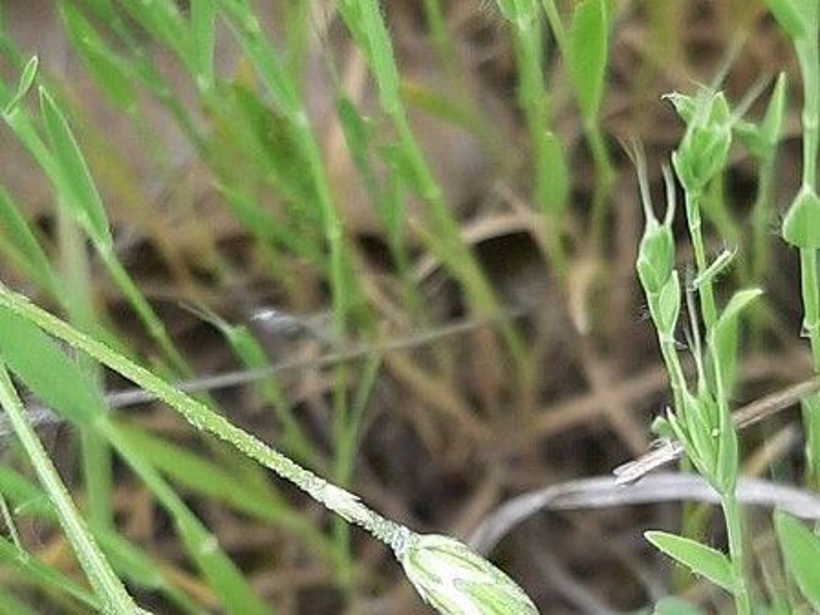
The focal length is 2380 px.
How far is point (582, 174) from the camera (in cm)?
18.8
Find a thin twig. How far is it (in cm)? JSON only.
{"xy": [200, 385], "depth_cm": 15.9}
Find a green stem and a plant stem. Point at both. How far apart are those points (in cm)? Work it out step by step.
Green stem: at (738, 564), depth ≈ 12.2 cm
Plant stem: at (213, 423), depth ≈ 11.5 cm
Gap in the image plane ≈ 2.8 cm
Depth gap = 12.2 − 11.5 = 0.7 cm
Straight-line distance = √(gap in the image plane² + depth gap²) = √(2.8² + 0.7²) = 2.9 cm
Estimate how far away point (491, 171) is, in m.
0.186
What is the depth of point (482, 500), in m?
0.185
